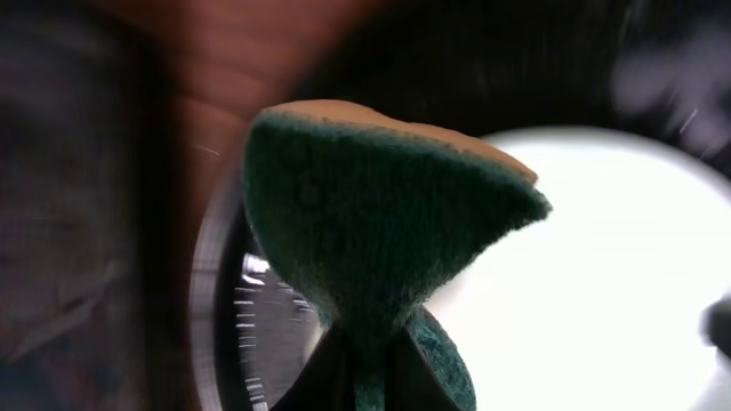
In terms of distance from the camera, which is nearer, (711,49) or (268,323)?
(711,49)

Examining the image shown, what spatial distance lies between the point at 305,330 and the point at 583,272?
12.4 cm

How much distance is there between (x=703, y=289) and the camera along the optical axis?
0.15 meters

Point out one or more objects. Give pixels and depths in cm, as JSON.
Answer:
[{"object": "green sponge", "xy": [377, 217], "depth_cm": 7.8}]

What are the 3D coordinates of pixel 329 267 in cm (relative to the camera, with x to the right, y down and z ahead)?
(-0.9, 1.4, 8.2)

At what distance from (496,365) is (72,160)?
0.21 m

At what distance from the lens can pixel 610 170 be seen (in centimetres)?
14.3

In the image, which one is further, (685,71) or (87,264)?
(87,264)

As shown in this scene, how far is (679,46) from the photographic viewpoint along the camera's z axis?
0.13 m

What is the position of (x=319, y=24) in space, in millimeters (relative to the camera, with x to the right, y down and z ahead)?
(-19, -71, 144)

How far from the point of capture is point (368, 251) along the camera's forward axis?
0.08 metres

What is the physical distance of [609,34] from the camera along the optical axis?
131mm

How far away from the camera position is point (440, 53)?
5.45 inches

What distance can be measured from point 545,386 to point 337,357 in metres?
0.14

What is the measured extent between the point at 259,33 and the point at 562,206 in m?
0.14

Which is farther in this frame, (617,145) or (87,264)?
(87,264)

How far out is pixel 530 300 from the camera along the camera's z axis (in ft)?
0.52

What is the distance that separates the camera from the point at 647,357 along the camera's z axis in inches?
6.32
